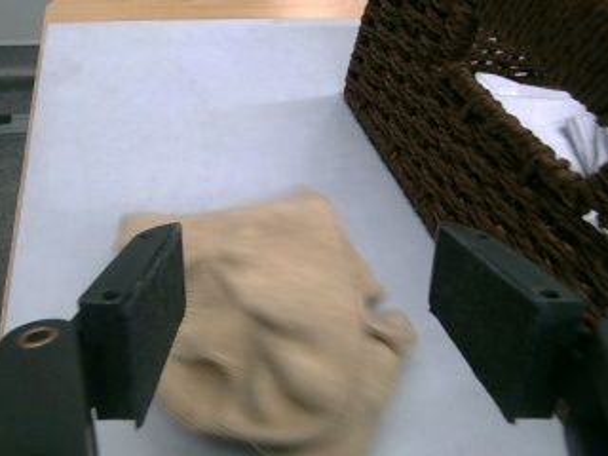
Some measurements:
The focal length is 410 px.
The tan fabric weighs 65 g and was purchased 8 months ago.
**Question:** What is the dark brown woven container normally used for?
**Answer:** Holding or storing items

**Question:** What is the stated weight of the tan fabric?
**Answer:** 65 g

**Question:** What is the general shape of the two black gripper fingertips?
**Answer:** Blocky, with angled edges

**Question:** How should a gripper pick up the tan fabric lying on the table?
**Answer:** Pinch a raised fold and lift gently

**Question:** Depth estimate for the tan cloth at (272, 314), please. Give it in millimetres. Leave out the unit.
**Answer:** 154

